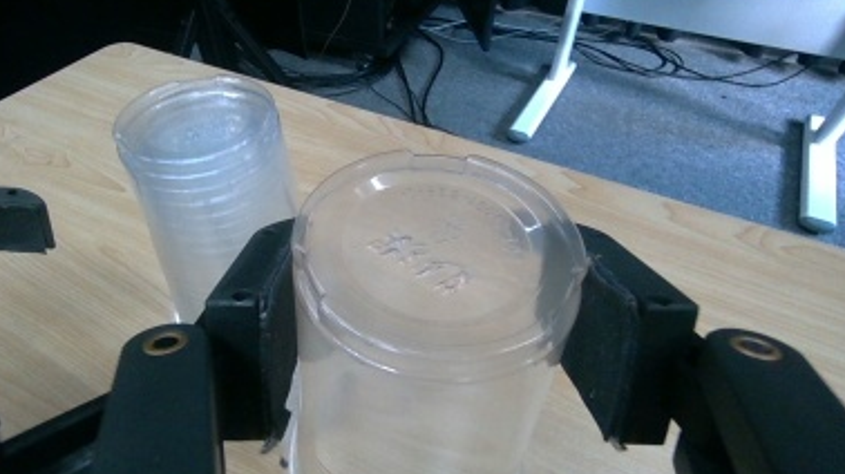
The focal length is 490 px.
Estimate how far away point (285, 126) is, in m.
0.47
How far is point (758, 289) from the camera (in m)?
0.32
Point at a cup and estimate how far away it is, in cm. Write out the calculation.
Location: (197, 133)
Edges: (146, 214), (286, 166)
Size in the image = √((286 - 146)² + (214 - 166)²) = 148 px
Actual size ≈ 4.7 cm
Depth = focal length × actual size / size in the image = 490 × 4.7 / 148 = 15.6 cm
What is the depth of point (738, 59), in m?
1.72
